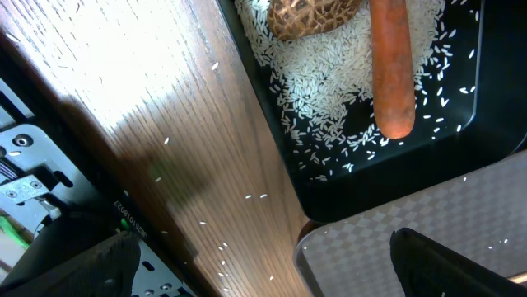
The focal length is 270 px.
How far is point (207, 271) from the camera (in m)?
0.307
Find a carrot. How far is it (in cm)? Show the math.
Location: (394, 100)
Edges: (373, 69), (411, 68)
Size in pixels = √((411 − 373)² + (69 − 68)²) = 38 px
True size ≈ 2.5 cm
Distance from the camera = focal length × true size / size in pixels = 270 × 2.5 / 38 = 17.8 cm
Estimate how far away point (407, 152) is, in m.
0.250
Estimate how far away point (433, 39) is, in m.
0.198
